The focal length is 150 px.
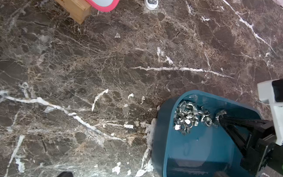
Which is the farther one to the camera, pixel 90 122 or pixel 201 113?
pixel 201 113

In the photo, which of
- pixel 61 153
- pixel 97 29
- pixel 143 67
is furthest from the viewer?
pixel 143 67

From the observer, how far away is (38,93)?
212 millimetres

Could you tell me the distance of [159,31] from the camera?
299 mm

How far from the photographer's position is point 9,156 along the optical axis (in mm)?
192

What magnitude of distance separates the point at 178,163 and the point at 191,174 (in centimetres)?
3.9

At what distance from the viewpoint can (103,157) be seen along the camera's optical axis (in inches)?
9.38

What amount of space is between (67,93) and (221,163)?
13.98 inches

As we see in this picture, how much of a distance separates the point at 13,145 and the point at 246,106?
395 millimetres

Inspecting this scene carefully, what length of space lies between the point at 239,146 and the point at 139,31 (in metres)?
0.27

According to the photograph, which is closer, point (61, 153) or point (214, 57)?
point (61, 153)

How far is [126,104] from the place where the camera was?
26.1 centimetres

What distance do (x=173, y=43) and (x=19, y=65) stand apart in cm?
26.4

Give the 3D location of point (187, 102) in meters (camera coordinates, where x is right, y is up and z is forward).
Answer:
(0.093, -0.028, 0.293)

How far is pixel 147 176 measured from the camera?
266 mm

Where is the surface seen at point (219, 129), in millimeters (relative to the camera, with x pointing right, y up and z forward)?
(181, -89, 339)

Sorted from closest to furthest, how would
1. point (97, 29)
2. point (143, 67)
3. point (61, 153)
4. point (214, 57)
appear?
point (61, 153)
point (97, 29)
point (143, 67)
point (214, 57)

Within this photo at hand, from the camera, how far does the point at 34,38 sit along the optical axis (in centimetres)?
21.5

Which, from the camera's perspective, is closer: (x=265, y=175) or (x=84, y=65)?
(x=84, y=65)

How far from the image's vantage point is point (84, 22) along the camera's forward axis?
24.4 centimetres

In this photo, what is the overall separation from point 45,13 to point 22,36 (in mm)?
44

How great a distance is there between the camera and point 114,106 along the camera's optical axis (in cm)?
25.2

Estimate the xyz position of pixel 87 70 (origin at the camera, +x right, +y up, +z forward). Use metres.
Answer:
(-0.088, 0.026, 0.239)
